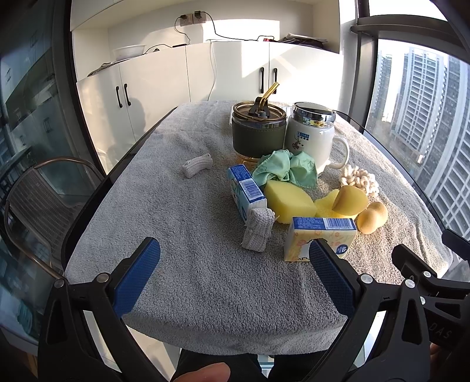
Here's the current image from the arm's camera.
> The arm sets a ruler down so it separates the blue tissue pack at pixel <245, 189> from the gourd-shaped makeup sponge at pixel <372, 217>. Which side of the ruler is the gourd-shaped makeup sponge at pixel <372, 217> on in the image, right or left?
Right
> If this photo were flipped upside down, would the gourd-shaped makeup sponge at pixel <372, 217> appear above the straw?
Yes
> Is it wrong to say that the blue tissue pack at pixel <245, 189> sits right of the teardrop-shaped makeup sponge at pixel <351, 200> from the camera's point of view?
Yes
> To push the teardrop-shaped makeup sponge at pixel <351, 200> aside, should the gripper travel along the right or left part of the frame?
Right
